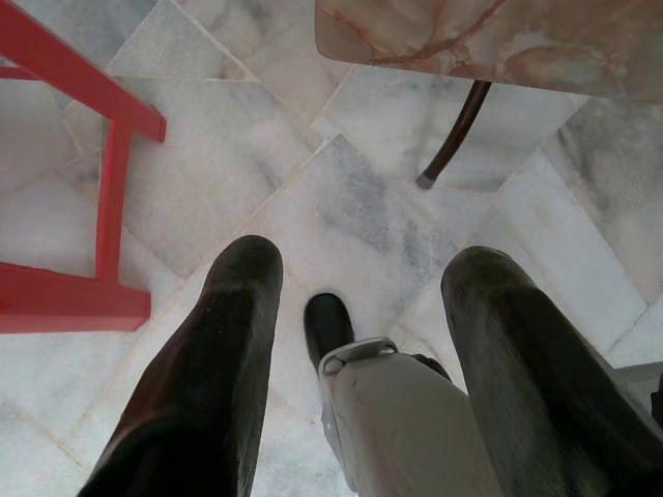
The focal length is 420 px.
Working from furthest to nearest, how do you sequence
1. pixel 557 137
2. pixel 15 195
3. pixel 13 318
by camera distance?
pixel 557 137, pixel 15 195, pixel 13 318

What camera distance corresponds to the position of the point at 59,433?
61.6cm

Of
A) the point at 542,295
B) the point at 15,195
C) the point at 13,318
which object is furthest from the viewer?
the point at 15,195

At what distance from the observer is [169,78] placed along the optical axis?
66.3cm

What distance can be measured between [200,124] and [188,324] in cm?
65.6

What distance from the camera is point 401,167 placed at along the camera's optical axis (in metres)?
0.679

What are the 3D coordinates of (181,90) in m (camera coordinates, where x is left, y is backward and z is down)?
(0.243, -0.663, -0.254)

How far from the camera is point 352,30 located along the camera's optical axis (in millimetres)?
371

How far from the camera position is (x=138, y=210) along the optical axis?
2.120 feet

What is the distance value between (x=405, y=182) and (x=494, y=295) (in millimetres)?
616

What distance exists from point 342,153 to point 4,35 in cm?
43.3

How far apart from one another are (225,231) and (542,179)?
528 millimetres

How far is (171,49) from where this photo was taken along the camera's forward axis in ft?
2.184

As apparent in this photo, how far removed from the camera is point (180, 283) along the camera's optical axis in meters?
0.643

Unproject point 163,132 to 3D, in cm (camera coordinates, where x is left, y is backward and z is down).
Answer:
(26.6, -64.9, -18.4)

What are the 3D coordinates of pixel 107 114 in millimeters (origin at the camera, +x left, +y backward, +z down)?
(281, -515, -168)

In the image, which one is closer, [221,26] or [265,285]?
[265,285]

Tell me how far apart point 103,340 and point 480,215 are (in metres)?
0.619

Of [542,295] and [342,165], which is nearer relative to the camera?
[542,295]

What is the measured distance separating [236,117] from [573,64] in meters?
0.471

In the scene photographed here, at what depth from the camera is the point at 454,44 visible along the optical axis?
1.237 feet

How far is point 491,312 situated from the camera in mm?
79
